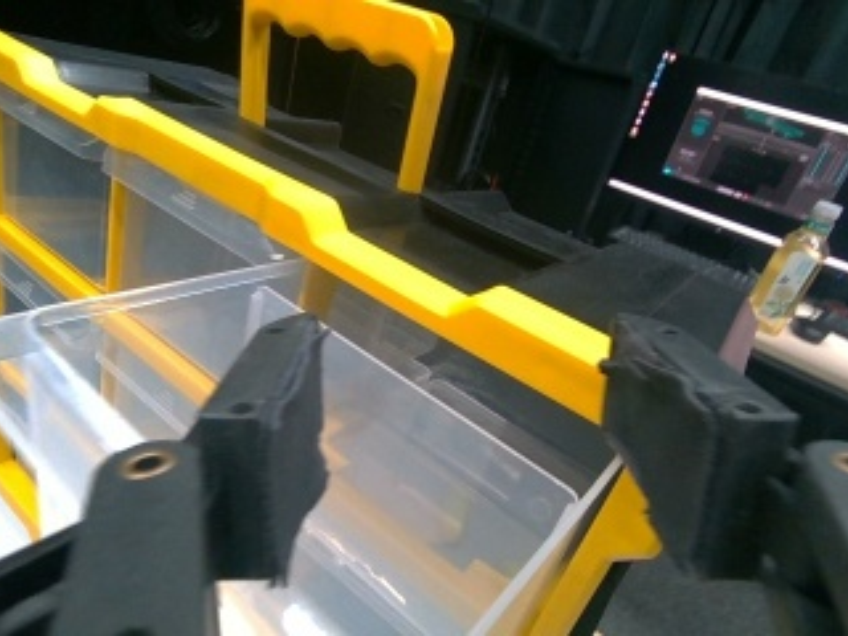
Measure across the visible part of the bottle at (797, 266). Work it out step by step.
Physical size ~ 7.7 cm
Endpoints: (774, 253), (815, 276)
Size in pixels = sqrt((815 - 774)**2 + (276 - 253)**2) = 47 px
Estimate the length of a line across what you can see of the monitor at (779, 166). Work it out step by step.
Physical size ~ 35.5 cm
Endpoints: (755, 240), (806, 83)
Size in pixels = sqrt((806 - 755)**2 + (240 - 83)**2) = 165 px
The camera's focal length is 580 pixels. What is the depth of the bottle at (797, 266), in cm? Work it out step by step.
Distance from the camera = focal length * physical size / size in pixels = 580 * 7.7 / 47 = 95.0 cm
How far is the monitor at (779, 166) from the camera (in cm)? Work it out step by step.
Distance from the camera = focal length * physical size / size in pixels = 580 * 35.5 / 165 = 124.8 cm
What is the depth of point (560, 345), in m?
0.146
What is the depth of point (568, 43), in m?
1.928
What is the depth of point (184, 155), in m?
0.218
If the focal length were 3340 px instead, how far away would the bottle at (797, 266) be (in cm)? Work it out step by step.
Distance from the camera = focal length * physical size / size in pixels = 3340 * 7.7 / 47 = 547.2 cm
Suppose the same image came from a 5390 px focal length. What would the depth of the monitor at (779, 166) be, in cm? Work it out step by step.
Distance from the camera = focal length * physical size / size in pixels = 5390 * 35.5 / 165 = 1159.7 cm
